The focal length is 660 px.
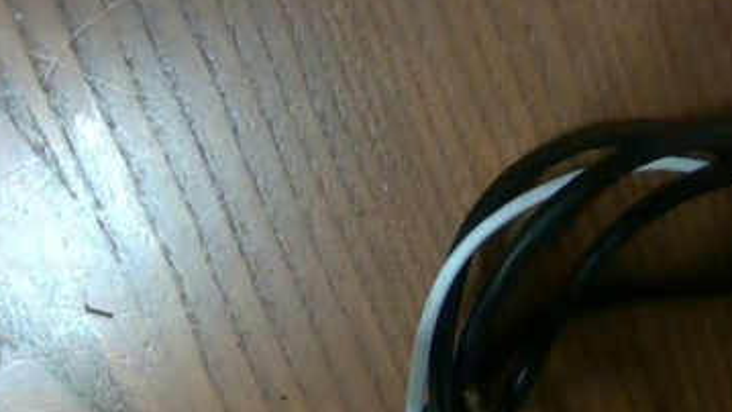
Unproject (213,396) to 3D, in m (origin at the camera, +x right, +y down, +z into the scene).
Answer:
(-0.036, 0.044, 0.151)

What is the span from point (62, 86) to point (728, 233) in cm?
14.2

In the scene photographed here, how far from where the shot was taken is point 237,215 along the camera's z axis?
0.467 feet

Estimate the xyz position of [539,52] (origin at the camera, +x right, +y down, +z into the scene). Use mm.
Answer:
(34, -30, 132)

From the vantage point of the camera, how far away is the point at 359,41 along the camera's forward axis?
0.134 m

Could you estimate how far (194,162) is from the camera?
141mm

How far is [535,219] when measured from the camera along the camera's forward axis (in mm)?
135

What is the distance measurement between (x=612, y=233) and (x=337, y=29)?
69 millimetres

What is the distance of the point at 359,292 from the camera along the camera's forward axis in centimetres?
14.4

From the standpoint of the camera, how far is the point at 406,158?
0.451 feet

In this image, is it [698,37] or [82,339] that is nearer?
[698,37]

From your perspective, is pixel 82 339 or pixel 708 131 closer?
pixel 708 131

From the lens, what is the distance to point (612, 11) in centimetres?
13.0

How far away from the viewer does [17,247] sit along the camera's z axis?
14.7 centimetres

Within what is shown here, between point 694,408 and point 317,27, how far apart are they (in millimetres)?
116

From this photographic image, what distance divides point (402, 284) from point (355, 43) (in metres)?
0.051

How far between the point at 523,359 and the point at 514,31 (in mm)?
68

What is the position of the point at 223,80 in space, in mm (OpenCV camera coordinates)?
(-29, -25, 137)

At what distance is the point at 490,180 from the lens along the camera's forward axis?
0.451 ft

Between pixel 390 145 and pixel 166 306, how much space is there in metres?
0.062
